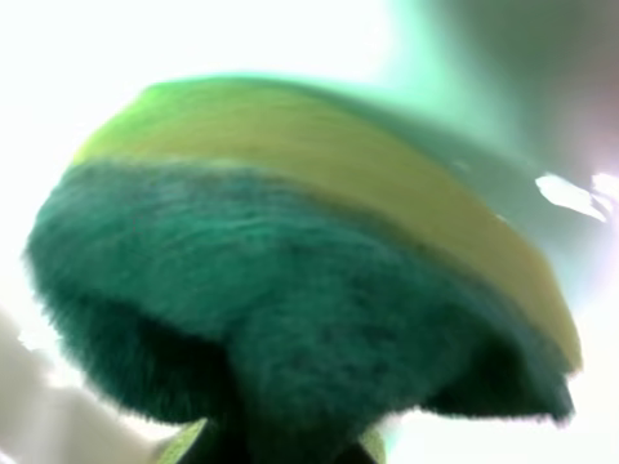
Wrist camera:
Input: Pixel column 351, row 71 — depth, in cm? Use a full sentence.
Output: Seen from the camera, pixel column 351, row 71 lies at a depth of 6.8 cm.
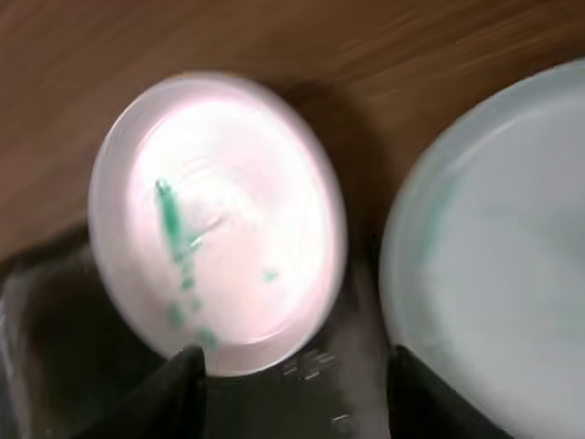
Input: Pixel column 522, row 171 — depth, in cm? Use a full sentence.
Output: Seen from the camera, pixel column 522, row 171 lies at a depth of 19.4 cm.
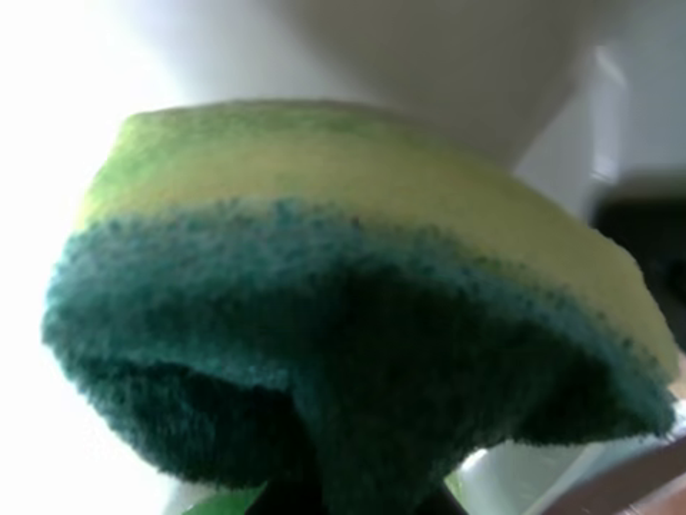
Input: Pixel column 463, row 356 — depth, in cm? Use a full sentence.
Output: Seen from the camera, pixel column 463, row 356 lies at a depth of 6.4 cm.
